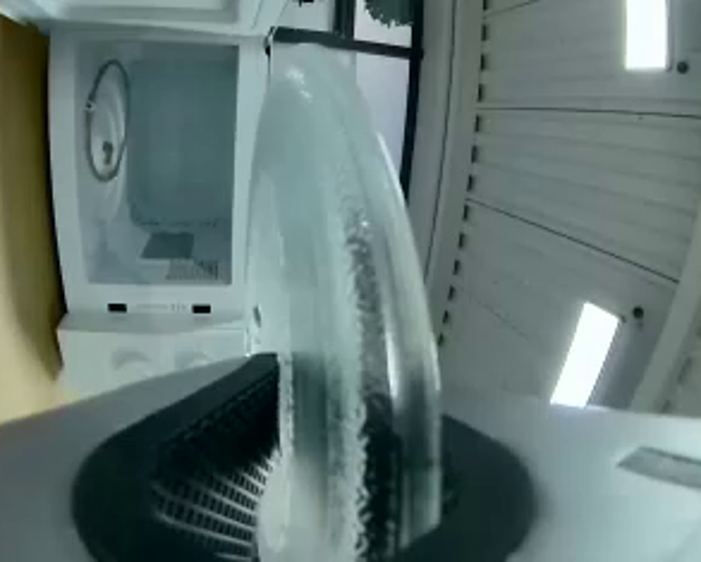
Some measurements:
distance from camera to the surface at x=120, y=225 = 483 millimeters
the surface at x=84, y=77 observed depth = 284 millimeters
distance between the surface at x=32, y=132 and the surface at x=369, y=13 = 3326 millimeters
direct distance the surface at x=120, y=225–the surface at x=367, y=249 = 538 millimeters
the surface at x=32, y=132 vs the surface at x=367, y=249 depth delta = 166 millimeters
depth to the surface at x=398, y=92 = 3059 millimeters
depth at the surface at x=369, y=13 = 2668 millimeters
